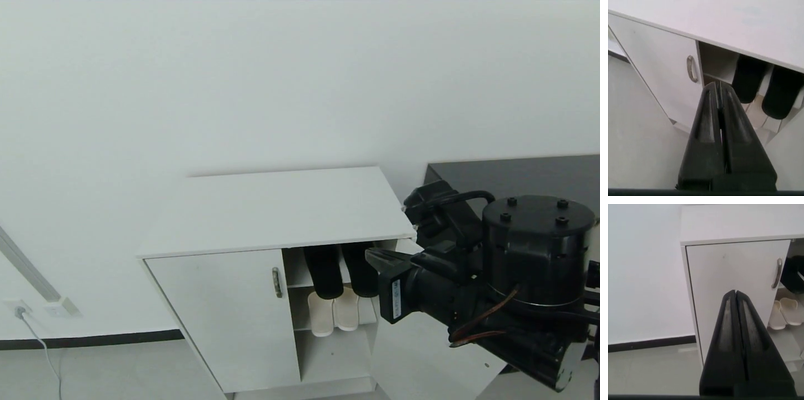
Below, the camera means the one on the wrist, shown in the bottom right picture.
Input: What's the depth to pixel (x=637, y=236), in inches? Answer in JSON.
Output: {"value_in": 27.6}
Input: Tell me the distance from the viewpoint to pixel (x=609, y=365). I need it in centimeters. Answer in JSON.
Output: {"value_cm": 111.6}
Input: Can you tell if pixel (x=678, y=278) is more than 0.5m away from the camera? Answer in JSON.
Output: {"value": true}
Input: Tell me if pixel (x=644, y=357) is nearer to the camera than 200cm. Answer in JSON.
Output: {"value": true}
